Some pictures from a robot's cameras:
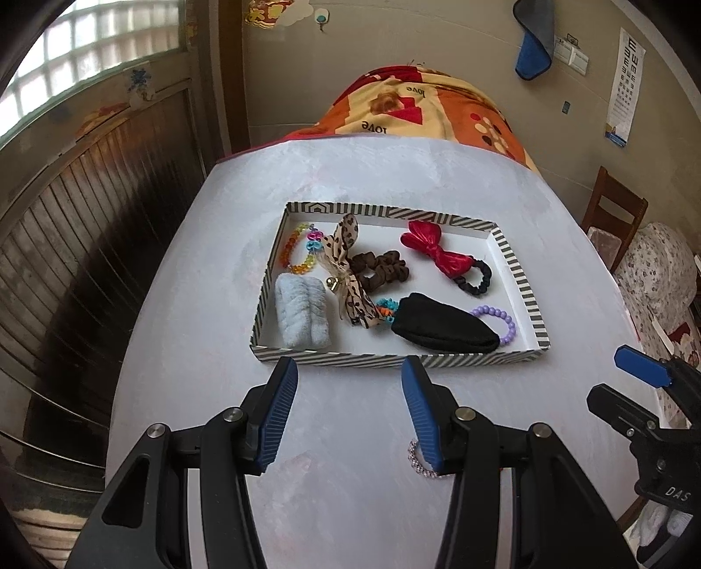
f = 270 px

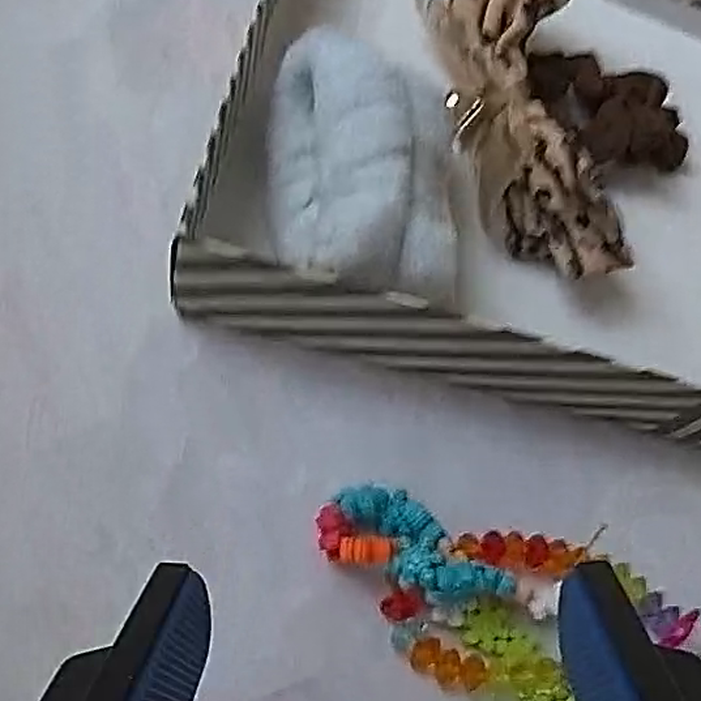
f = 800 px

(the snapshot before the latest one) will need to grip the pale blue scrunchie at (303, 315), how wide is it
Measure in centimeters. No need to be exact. The pale blue scrunchie at (303, 315) has a width of 5 cm.
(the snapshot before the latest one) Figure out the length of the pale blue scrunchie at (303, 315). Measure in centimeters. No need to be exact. The actual length of the pale blue scrunchie at (303, 315) is close to 8 cm.
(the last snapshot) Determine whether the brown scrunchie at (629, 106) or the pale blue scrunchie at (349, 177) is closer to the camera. Comparing the brown scrunchie at (629, 106) with the pale blue scrunchie at (349, 177), the nearer to the camera is the pale blue scrunchie.
